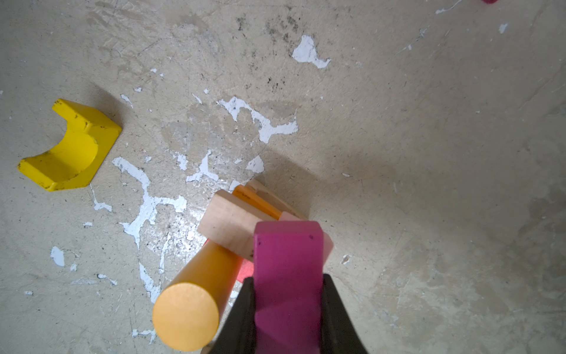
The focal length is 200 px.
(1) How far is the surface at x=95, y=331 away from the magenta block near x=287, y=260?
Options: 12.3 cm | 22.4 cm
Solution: 22.4 cm
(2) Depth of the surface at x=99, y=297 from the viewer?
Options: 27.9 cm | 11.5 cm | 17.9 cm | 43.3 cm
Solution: 17.9 cm
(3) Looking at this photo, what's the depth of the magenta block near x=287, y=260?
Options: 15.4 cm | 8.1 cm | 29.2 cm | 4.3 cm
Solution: 8.1 cm
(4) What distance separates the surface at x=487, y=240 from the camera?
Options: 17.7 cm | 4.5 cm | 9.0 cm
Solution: 17.7 cm
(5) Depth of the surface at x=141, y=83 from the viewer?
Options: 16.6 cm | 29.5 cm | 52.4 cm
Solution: 16.6 cm
